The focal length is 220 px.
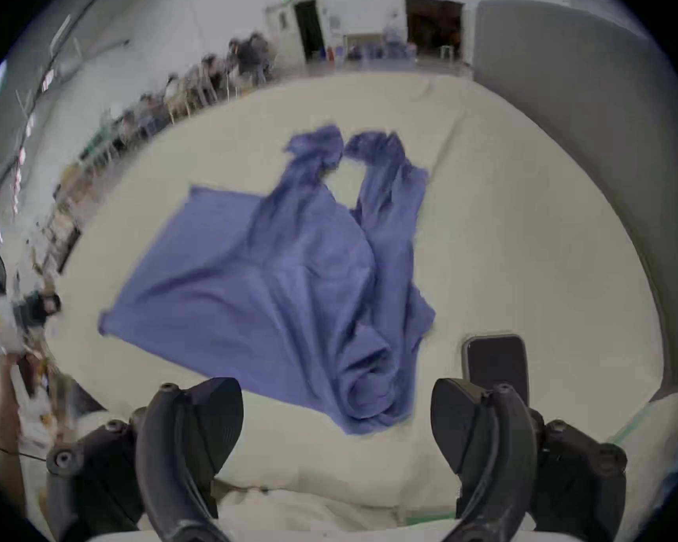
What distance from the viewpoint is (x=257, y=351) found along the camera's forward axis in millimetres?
236

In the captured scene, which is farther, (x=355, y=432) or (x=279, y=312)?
(x=279, y=312)

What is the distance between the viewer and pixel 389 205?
30.7cm

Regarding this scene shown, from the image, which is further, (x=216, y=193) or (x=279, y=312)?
(x=216, y=193)

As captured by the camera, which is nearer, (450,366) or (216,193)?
(450,366)

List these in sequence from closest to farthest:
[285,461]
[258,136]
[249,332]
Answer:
[285,461] < [249,332] < [258,136]

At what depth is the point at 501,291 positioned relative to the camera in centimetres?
22.7

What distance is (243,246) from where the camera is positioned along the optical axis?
0.313 meters

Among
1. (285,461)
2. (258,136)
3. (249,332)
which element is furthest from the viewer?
(258,136)

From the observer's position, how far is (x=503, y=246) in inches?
10.05

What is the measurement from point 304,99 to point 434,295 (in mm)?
839

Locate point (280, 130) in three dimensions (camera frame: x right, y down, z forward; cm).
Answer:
(-15.9, -38.6, 52.5)

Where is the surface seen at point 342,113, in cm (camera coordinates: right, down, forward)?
(1.2, -44.5, 53.3)

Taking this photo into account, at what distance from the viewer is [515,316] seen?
8.18 inches

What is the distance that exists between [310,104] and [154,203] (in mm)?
583

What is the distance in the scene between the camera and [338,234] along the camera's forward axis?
0.293 meters

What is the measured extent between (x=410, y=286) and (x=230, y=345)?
0.227 meters

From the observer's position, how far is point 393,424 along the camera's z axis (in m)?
0.180

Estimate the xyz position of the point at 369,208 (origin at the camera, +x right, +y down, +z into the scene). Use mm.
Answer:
(42, -87, 304)

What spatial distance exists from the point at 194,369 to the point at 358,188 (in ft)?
1.162

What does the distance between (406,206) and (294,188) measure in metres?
0.182

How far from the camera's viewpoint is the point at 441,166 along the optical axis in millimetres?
352

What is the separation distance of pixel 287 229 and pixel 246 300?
11.6cm
